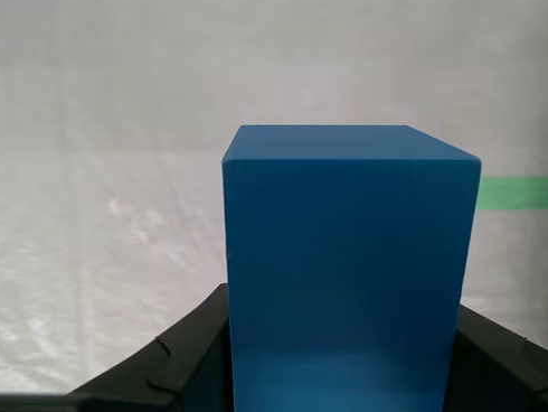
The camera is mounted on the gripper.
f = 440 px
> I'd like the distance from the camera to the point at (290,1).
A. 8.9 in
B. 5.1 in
A
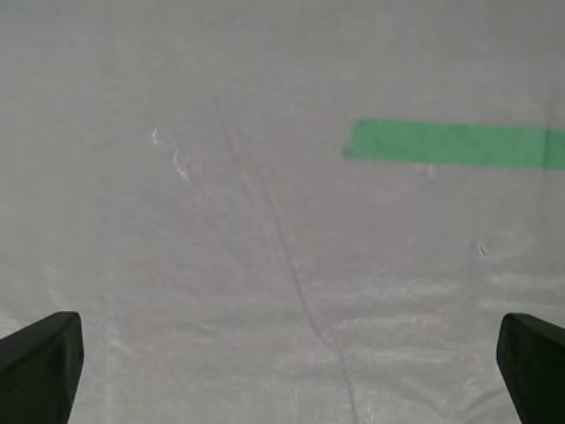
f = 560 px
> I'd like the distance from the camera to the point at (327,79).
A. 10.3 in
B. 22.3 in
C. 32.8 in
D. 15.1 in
A
